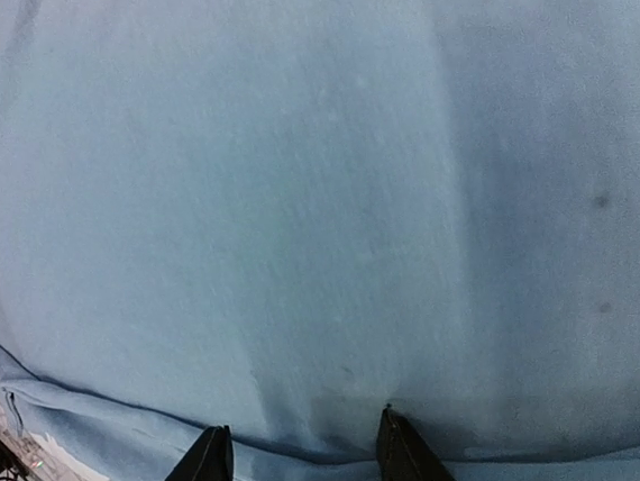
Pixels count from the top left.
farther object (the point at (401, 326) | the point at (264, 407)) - The point at (264, 407)
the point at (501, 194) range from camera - 3 inches
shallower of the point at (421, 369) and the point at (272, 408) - The point at (421, 369)
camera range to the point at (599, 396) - 3 inches
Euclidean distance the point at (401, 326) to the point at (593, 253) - 2 inches
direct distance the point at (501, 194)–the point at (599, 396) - 2 inches
